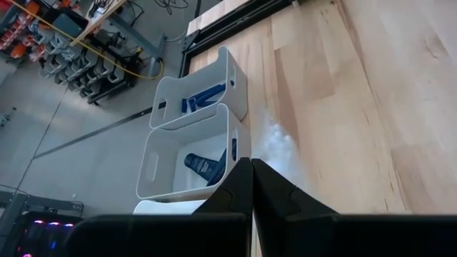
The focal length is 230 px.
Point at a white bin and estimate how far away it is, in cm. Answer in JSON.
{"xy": [168, 183], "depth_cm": 46.2}
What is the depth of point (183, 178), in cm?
46.1
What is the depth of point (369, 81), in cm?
33.3
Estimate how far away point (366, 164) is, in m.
0.29
